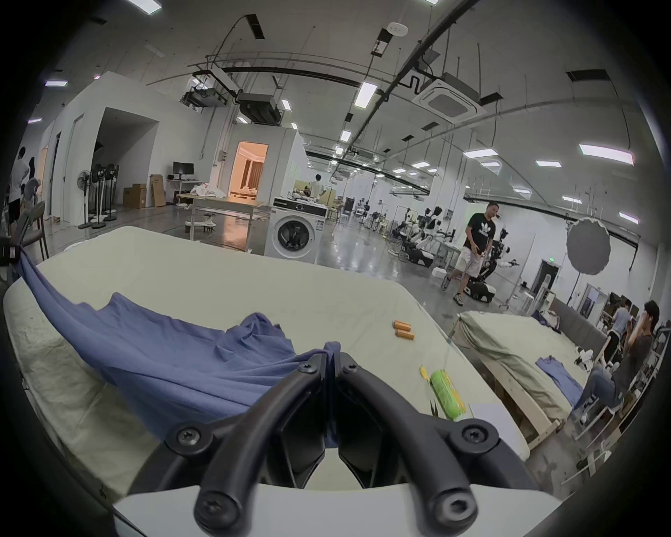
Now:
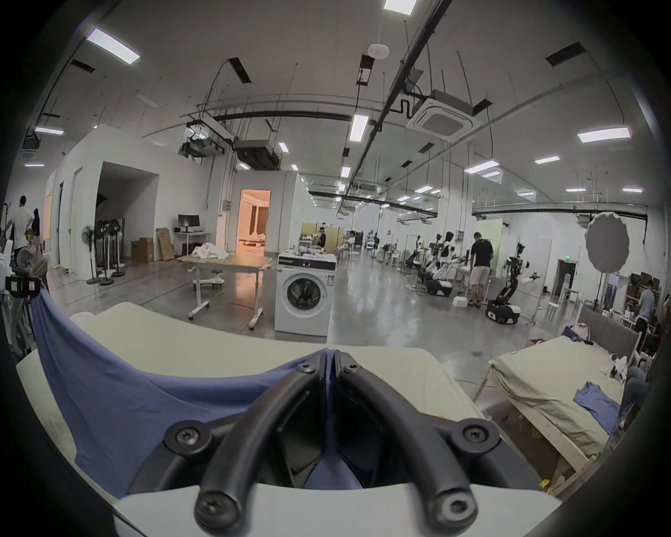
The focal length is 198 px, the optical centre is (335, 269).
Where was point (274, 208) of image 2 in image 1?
[269, 164]
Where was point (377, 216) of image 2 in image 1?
[371, 185]
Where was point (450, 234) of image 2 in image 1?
[438, 209]
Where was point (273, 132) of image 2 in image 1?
[279, 89]
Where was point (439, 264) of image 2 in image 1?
[424, 236]
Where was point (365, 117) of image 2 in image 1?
[373, 86]
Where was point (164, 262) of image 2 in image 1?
[155, 208]
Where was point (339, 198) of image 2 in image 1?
[335, 162]
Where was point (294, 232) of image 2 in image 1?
[286, 188]
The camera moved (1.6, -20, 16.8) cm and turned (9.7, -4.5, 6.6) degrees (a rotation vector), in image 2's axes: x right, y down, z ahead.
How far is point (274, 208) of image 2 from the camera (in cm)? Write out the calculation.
In image 1: (269, 164)
Lens distortion: too large to triangulate
Depth by eye ≈ 640.6 cm
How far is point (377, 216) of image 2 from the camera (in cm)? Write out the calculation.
In image 1: (371, 185)
Lens distortion: small
Without the rotation = (371, 185) rotated by (-9.7, 4.5, -6.6) degrees = (377, 217)
Shift in y = 217 − 216 = 1 px, too small to triangulate
Depth by eye ≈ 787.4 cm
